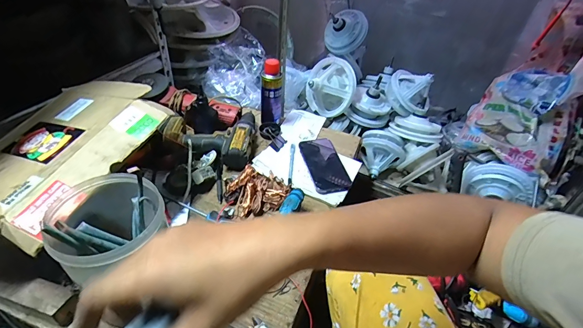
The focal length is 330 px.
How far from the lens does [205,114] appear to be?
30.51 inches

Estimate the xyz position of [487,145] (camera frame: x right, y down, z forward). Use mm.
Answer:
(490, -45, 834)

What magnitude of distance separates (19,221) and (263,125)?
539 millimetres

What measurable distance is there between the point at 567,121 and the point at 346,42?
2.007 feet

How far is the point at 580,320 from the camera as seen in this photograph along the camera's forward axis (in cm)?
23.0

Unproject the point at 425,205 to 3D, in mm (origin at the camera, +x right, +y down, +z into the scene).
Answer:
(116, 36, 288)

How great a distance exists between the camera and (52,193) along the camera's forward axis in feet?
1.51

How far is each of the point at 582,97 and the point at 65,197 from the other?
1042 mm

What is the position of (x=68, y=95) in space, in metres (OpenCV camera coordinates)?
(-0.429, -0.133, 0.645)

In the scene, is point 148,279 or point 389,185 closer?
point 148,279

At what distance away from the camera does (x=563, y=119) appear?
777 millimetres

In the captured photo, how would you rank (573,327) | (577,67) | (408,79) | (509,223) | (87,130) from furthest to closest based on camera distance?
(408,79), (577,67), (87,130), (509,223), (573,327)

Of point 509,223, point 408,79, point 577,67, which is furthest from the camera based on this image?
point 408,79

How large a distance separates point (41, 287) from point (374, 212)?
0.49 m

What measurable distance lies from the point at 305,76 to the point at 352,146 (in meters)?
0.35

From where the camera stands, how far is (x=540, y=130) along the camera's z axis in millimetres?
773

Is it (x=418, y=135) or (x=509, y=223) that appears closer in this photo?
(x=509, y=223)

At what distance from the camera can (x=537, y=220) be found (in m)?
0.28

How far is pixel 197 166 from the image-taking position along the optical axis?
744mm

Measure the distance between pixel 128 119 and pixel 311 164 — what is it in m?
0.38

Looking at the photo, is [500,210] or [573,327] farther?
[500,210]

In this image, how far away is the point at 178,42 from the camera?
3.428ft

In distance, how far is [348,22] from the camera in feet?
3.39
